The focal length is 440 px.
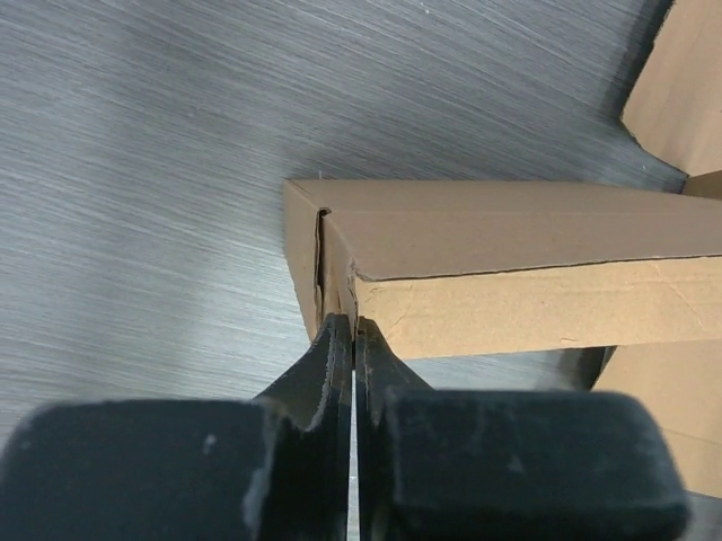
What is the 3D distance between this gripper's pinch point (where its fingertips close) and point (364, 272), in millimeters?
20

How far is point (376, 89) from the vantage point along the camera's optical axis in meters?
0.33

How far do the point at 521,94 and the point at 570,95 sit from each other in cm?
4.5

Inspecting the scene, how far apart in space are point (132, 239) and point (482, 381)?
321mm

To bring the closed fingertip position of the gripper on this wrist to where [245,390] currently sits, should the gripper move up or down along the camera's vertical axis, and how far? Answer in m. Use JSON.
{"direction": "down", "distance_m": 0.079}

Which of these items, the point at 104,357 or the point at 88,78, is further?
the point at 104,357

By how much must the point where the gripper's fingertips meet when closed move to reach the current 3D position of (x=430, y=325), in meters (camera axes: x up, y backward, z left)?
(-0.002, -0.025, -0.030)

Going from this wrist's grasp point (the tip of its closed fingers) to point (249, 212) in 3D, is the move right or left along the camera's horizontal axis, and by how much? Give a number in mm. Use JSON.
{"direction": "left", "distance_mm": 80}

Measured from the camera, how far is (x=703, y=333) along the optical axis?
0.21m

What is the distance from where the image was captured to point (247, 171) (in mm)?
323

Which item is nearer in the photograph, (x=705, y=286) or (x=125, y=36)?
(x=705, y=286)

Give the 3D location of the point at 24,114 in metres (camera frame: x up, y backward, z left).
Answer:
(0.103, -0.283, 0.218)

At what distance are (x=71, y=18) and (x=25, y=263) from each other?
16.4 cm

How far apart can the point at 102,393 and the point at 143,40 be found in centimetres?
25.8

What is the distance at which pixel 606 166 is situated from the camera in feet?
1.27

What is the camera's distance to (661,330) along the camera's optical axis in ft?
0.68

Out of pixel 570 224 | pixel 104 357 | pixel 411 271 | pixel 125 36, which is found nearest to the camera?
pixel 411 271

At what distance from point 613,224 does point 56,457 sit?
25.0 centimetres

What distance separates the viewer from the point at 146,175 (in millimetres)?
308

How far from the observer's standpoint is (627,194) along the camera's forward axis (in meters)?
0.32

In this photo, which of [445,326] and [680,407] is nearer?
[445,326]

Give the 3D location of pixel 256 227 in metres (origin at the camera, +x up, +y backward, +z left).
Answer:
(0.035, -0.334, 0.079)

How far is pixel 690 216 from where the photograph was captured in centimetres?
25.0

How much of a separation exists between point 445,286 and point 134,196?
0.24 metres

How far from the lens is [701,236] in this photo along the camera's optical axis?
21.9 centimetres

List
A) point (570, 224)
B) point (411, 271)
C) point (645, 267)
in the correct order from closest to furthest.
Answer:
point (411, 271)
point (645, 267)
point (570, 224)

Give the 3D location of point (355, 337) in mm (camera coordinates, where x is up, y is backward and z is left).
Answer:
(-18, -124, 2)
